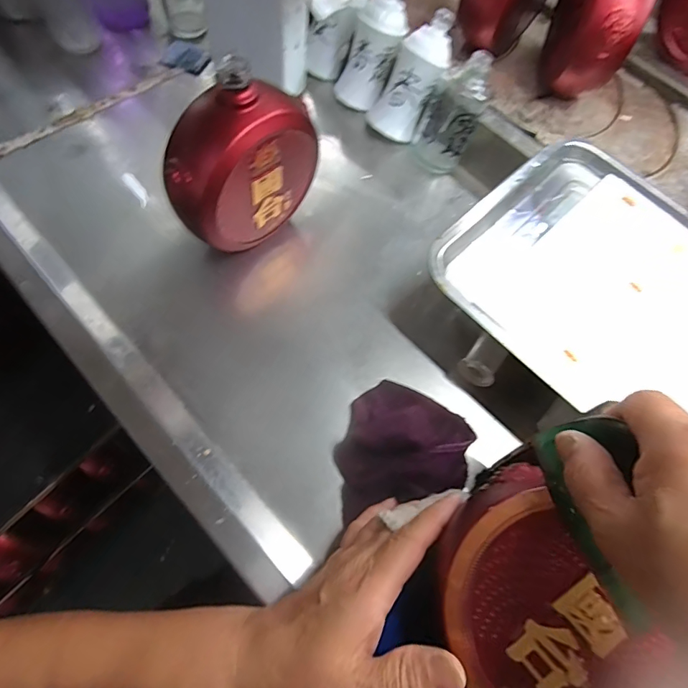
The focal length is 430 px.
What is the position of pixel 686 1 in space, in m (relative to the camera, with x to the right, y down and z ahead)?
(0.381, -0.383, 0.498)

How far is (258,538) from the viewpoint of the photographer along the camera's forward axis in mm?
314

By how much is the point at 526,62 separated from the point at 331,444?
0.533 meters

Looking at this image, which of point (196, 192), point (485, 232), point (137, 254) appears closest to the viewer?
point (196, 192)

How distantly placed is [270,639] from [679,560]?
197 mm

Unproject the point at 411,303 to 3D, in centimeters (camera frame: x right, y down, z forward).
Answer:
(6.4, -3.9, 42.1)

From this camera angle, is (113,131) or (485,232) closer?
(485,232)

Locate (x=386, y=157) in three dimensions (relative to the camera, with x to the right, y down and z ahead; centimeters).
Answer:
(4.9, -21.6, 50.4)

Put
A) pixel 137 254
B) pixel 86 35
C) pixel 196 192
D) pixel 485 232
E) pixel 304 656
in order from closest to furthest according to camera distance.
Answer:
pixel 304 656, pixel 196 192, pixel 485 232, pixel 86 35, pixel 137 254

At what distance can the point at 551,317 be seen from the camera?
378mm

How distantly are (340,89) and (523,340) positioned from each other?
0.380 m

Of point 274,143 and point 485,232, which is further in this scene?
point 485,232

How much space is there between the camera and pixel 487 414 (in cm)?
38.3

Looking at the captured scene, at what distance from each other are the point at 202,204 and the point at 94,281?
390 mm

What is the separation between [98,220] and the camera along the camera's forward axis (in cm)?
57.7

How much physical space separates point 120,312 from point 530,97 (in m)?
0.645

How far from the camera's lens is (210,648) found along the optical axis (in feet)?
0.780

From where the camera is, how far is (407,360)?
397 millimetres

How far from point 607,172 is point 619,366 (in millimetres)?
207

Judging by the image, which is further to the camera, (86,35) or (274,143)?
(86,35)

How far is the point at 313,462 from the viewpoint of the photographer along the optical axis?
0.347 meters

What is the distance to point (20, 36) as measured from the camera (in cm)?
48.7

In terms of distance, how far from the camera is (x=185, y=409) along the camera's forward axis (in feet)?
1.150
